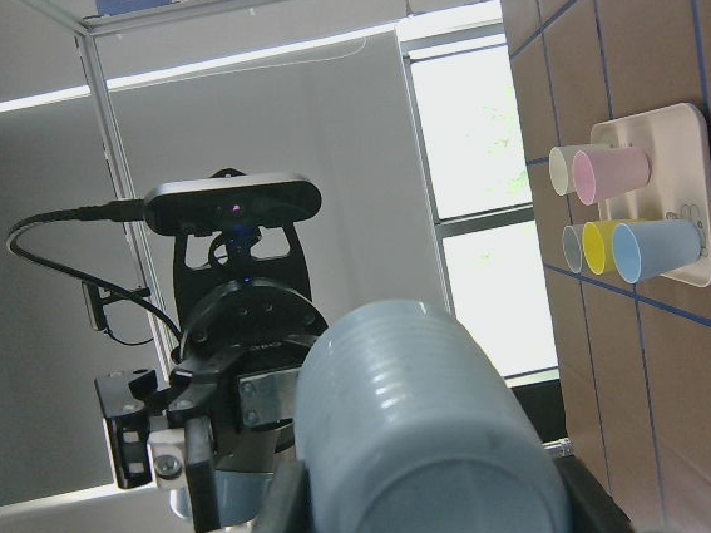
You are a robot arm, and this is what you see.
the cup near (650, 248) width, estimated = 6.4 centimetres
